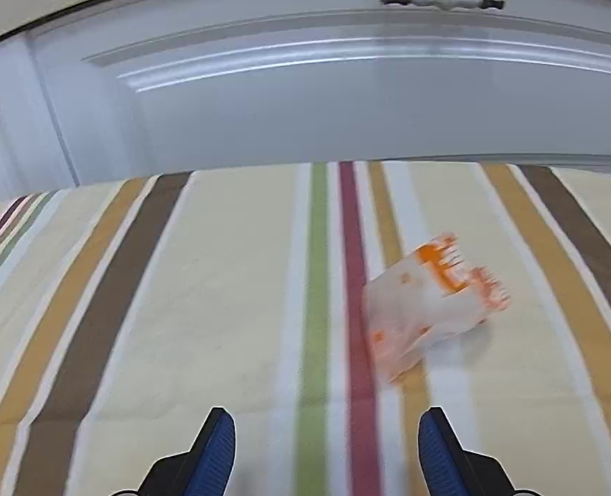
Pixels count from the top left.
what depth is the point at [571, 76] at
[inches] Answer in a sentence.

In this image, the depth of the point at [571, 76] is roughly 16.2 in.

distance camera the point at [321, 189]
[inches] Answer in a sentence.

The point at [321, 189] has a depth from the camera of 12.1 in.

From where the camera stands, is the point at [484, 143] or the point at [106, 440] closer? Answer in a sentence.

Between the point at [484, 143] and the point at [106, 440], the lens is nearest to the point at [106, 440].

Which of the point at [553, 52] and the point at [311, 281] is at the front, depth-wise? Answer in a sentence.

Of the point at [553, 52] and the point at [311, 281], the camera is closer to the point at [311, 281].

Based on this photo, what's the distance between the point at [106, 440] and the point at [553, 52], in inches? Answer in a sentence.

As the crow flies, the point at [106, 440] to the point at [553, 52] is 20.3 in.

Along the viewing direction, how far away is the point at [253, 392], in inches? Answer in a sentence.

In camera coordinates, the point at [253, 392] has a depth of 7.1 in.

